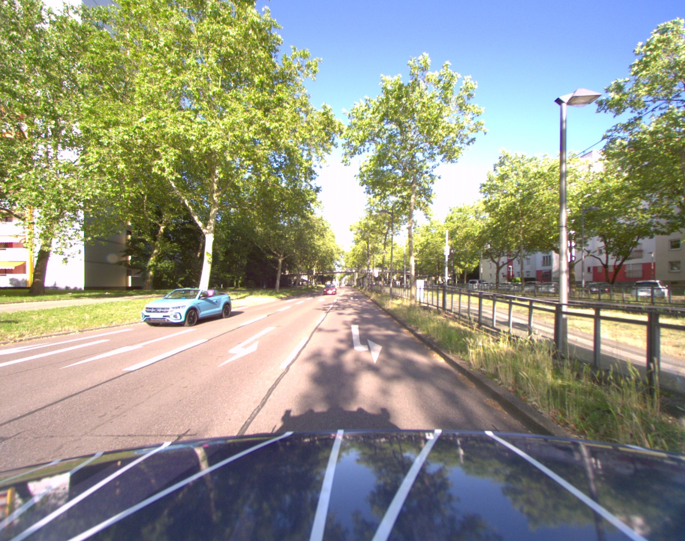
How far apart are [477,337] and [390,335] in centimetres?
264

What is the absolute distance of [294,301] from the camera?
26.2m

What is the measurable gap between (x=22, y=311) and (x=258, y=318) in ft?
32.4

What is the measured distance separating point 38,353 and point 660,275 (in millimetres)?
58671

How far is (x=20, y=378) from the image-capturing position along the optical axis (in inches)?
218

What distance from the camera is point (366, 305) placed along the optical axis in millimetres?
20395

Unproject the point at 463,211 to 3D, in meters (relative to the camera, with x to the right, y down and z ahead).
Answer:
(16.07, -7.72, 38.83)

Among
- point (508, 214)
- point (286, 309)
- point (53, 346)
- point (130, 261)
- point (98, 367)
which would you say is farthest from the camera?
point (130, 261)

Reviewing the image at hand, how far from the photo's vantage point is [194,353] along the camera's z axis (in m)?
7.30

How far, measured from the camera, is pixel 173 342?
28.3 ft

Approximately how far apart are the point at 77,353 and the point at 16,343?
8.79 feet

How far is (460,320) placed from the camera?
883 cm

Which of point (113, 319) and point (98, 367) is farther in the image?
point (113, 319)

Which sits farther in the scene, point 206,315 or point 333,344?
point 206,315

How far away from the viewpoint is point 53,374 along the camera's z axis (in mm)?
5727

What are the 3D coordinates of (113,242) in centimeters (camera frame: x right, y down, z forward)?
(-2887, -348, 3651)

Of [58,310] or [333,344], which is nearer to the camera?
[333,344]

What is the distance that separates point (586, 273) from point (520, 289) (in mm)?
33941

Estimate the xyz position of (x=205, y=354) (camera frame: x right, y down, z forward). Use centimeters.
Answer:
(-346, 212, 715)

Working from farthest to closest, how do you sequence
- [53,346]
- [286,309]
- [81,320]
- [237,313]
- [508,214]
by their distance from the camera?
1. [508,214]
2. [286,309]
3. [237,313]
4. [81,320]
5. [53,346]

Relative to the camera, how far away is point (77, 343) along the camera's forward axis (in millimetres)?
8615

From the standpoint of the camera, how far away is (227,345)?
8.10 m

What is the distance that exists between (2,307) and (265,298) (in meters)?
16.8
